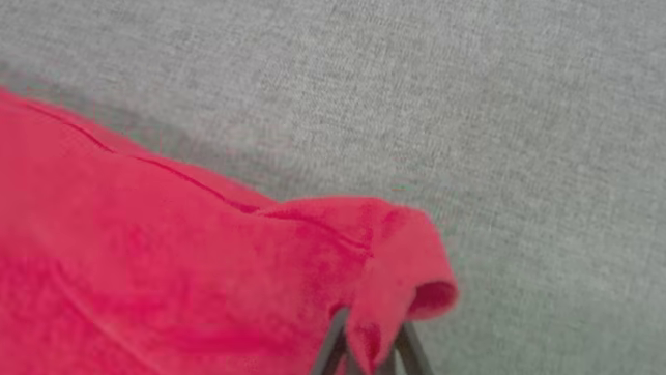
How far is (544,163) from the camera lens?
0.17 metres

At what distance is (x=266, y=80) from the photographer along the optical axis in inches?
7.28

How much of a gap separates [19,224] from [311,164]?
3.64 inches

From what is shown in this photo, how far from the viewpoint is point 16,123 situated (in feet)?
0.56

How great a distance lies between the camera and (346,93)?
0.594ft

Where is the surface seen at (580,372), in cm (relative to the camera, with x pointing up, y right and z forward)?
(-5.5, 7.4, 14.4)

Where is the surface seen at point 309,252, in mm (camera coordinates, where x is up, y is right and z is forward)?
(-18, -6, 139)

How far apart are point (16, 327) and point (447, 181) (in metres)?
0.14

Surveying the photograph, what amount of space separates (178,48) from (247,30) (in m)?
0.03

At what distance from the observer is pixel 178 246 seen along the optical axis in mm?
152

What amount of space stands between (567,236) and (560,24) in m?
0.08

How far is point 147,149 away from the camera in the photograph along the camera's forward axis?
0.17 m

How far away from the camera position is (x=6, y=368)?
0.15 metres

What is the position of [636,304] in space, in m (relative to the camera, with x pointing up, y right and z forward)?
(-0.036, 0.094, 0.150)

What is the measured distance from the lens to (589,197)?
16.3 cm

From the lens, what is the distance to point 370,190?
0.17 metres

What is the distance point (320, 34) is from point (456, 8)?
0.05 meters

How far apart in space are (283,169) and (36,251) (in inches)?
3.13
